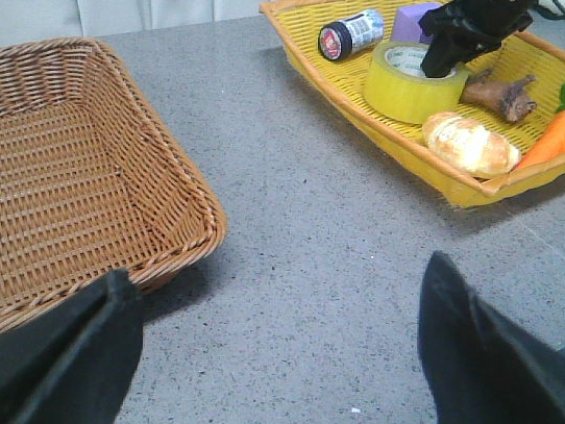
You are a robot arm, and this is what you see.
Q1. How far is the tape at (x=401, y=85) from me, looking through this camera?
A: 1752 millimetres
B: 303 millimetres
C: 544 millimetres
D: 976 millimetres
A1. C

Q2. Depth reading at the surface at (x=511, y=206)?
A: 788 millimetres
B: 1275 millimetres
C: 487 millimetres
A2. C

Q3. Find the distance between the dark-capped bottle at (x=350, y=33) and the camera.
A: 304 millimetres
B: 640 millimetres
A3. B

